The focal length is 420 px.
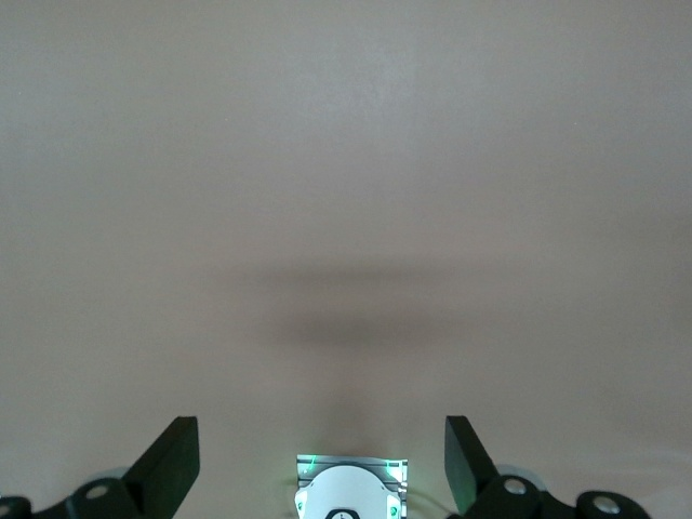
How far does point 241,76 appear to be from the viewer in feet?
1.909

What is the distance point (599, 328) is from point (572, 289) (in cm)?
7.9

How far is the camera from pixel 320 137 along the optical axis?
1.957 feet

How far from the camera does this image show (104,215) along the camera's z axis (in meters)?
0.646

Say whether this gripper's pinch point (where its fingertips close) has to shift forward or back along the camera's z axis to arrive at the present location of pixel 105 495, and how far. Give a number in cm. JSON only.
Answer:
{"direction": "back", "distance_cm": 6.3}

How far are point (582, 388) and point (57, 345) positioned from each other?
875mm

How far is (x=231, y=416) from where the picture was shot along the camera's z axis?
72.3cm

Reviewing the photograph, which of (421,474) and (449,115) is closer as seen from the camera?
(449,115)

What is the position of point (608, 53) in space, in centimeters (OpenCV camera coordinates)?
(34.1, -27.7, 54.6)

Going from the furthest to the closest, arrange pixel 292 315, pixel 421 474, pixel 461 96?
1. pixel 421 474
2. pixel 292 315
3. pixel 461 96

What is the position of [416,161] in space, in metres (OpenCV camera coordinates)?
(0.096, -0.146, 0.597)

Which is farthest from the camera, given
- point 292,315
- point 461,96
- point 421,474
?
point 421,474

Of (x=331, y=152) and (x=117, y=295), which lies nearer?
(x=331, y=152)

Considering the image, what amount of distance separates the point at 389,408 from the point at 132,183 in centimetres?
54.2

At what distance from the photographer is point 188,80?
0.587 meters

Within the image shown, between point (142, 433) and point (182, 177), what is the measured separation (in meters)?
0.464

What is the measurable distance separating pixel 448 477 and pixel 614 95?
1.983 ft

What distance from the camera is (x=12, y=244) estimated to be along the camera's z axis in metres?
0.667

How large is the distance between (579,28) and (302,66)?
36.7cm

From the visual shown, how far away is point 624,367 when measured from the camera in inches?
25.81

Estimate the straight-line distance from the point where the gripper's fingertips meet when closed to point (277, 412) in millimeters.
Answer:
594

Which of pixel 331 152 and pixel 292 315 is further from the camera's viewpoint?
pixel 292 315

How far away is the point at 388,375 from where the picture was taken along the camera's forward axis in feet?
2.246

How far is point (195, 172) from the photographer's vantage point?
2.034 ft

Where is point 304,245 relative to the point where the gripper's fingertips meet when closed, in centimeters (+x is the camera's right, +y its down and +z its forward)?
(-5.8, -9.0, 47.4)

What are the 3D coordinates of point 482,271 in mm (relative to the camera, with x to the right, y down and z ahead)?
(201, 12, 631)

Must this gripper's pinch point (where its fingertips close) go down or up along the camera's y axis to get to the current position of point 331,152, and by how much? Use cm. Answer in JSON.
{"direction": "up", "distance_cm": 22.2}
